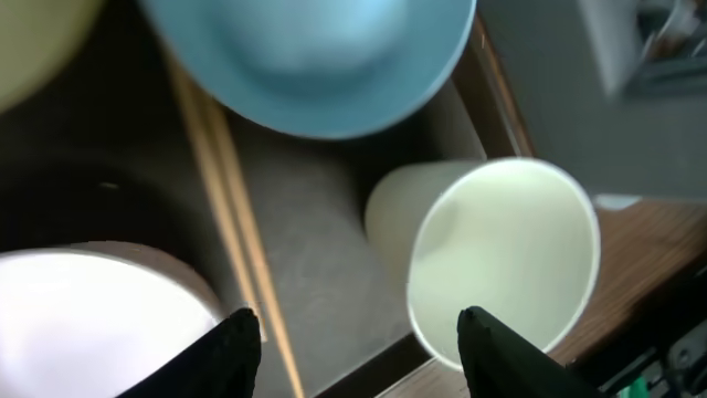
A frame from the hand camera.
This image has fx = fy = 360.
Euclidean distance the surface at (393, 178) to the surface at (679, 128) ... 11.4 cm
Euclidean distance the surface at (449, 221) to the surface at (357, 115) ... 8.9 cm
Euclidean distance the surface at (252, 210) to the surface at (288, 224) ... 2.0 cm
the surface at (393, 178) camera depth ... 17.6 cm
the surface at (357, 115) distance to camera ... 14.3 cm
